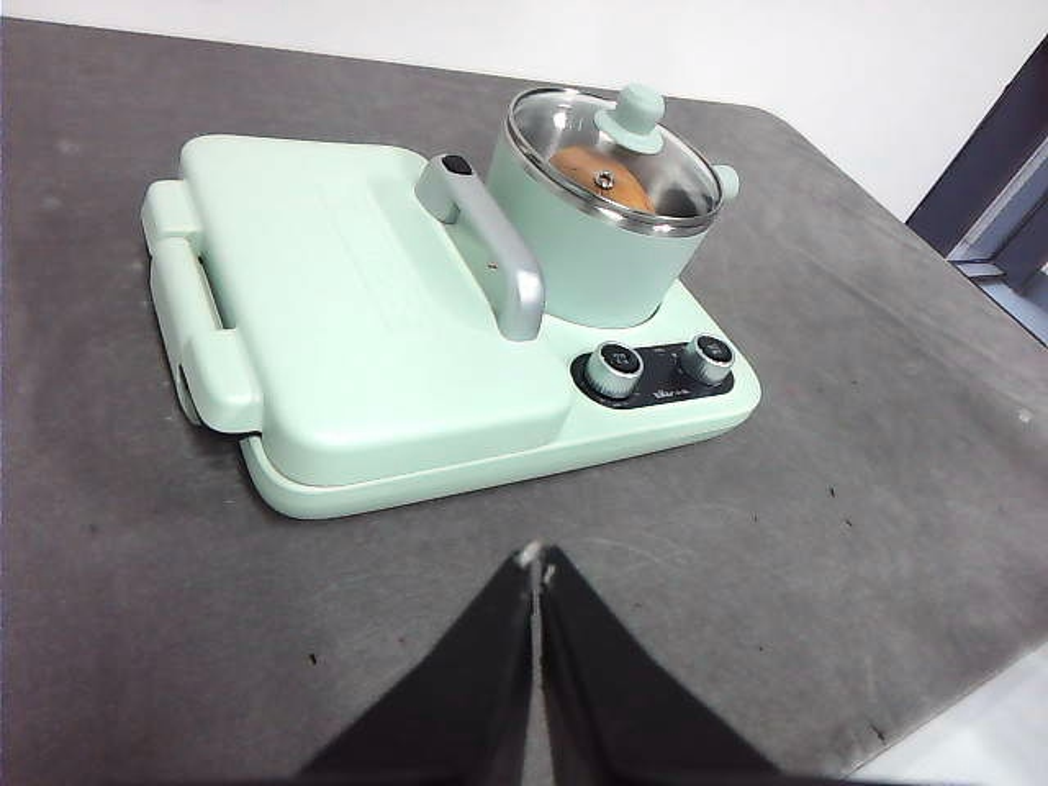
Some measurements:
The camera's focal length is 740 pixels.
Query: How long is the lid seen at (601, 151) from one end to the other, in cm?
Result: 15.3 centimeters.
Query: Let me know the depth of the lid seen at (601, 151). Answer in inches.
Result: 19.0 inches.
